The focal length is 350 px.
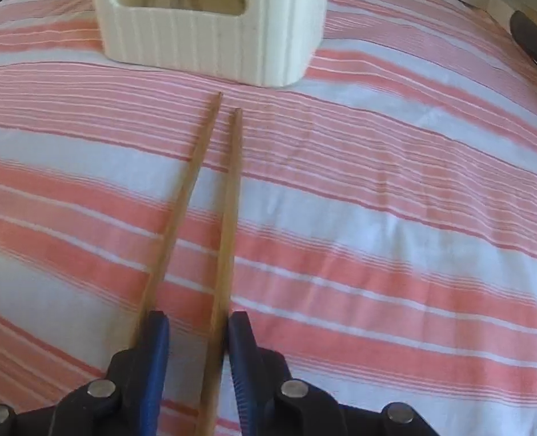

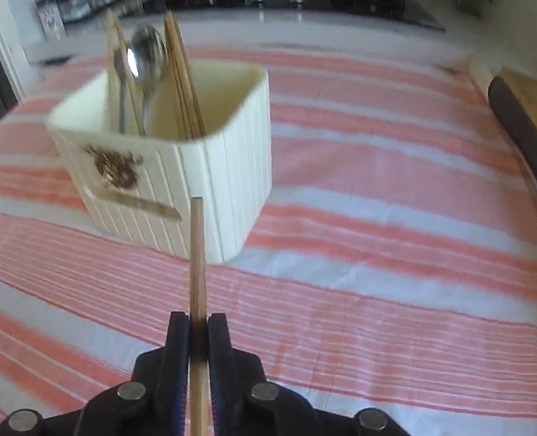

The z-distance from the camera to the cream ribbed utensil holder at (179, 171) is 22 centimetres.
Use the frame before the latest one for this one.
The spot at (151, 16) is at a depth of 19 centimetres.
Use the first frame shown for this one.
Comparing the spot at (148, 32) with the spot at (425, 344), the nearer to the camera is the spot at (425, 344).
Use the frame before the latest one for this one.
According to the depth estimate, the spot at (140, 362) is 8 centimetres from the camera.
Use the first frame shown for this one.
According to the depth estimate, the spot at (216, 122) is 19 centimetres from the camera.
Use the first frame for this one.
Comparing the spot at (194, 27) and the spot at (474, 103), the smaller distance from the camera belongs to the spot at (194, 27).
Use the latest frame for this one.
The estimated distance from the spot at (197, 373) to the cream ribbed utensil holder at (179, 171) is 14 centimetres.
